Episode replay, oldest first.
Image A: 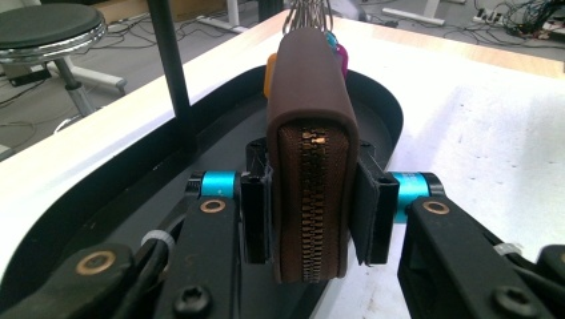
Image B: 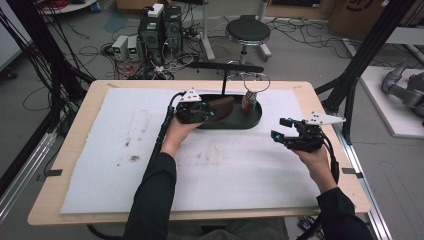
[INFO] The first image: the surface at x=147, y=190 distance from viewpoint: 8 inches
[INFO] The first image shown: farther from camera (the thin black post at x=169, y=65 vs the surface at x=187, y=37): the surface at x=187, y=37
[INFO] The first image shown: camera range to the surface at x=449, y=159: 9 inches
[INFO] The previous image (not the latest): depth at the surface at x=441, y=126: 11 inches
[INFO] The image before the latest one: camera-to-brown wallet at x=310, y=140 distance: 3 inches
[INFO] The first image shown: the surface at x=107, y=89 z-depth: 58 inches
